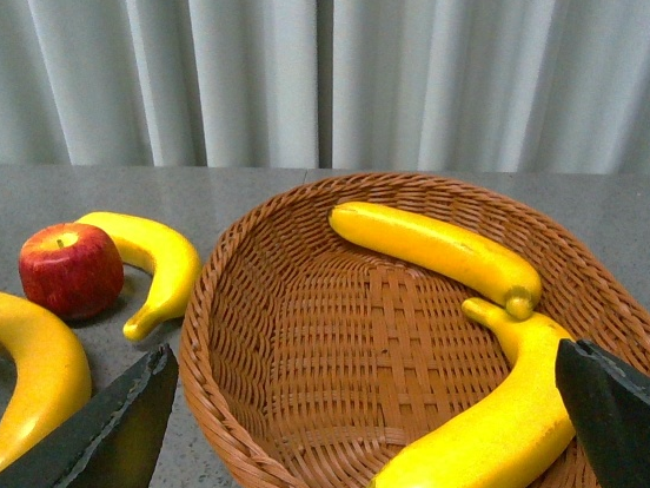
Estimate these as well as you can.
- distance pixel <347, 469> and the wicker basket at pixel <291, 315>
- approximately 12.9 centimetres
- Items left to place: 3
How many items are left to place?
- There are 3 items left to place.
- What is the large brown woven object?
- It is a round basket.
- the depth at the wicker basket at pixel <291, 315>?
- approximately 34.7 centimetres
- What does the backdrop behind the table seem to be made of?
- Pale pleated fabric
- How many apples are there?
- One apple
